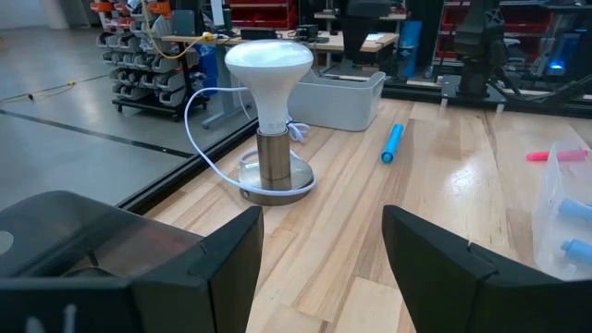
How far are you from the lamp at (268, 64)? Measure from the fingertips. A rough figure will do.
Around 0.22 meters
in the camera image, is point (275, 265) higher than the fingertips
No
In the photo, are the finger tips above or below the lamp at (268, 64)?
Below
